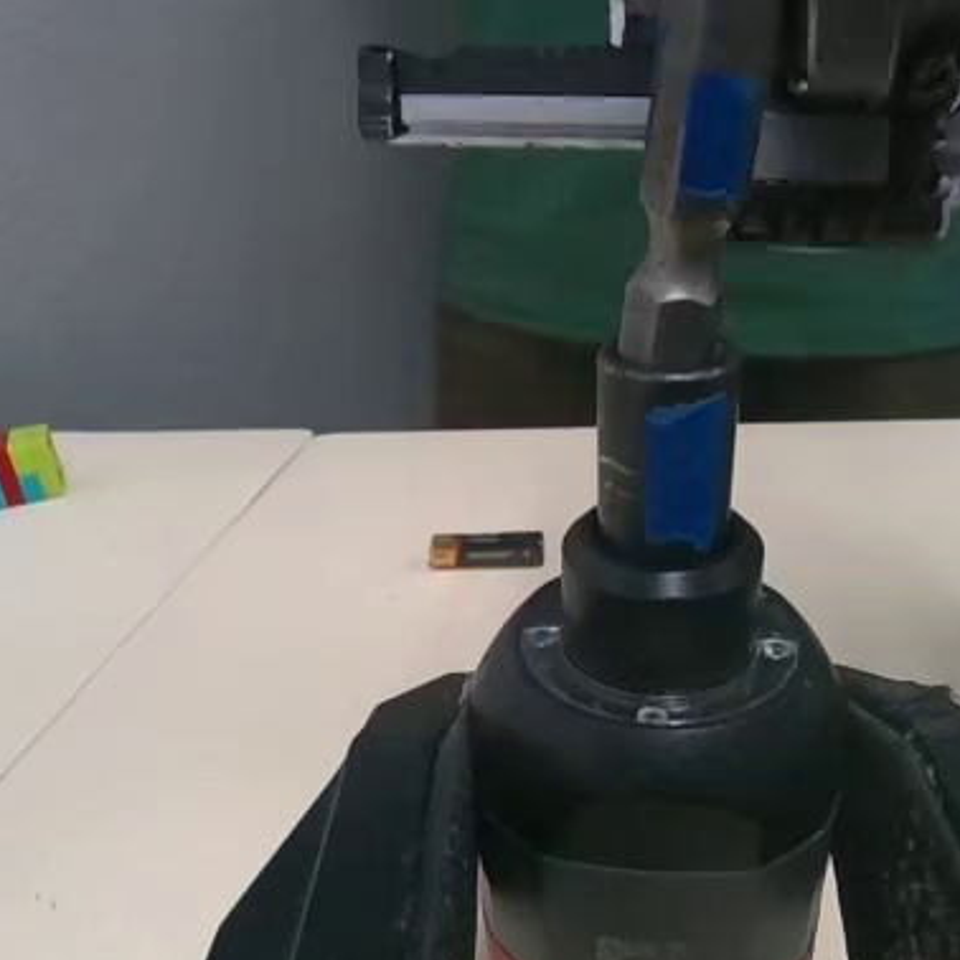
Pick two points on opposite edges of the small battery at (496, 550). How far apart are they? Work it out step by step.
Real size: about 5.0 cm
Endpoints: (429, 553), (544, 549)
Size in pixels = sqrt((544 - 429)^2 + (553 - 549)^2) = 115 px
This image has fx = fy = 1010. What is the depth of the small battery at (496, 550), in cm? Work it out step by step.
Distance = focal length * real size / size in pixels = 1010 * 5.0 / 115 = 43.9 cm
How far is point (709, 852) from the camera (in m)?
0.079
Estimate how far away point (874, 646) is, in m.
0.356
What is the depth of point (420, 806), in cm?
7.3
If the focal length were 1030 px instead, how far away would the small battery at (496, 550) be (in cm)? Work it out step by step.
Distance = focal length * real size / size in pixels = 1030 * 5.0 / 115 = 44.8 cm
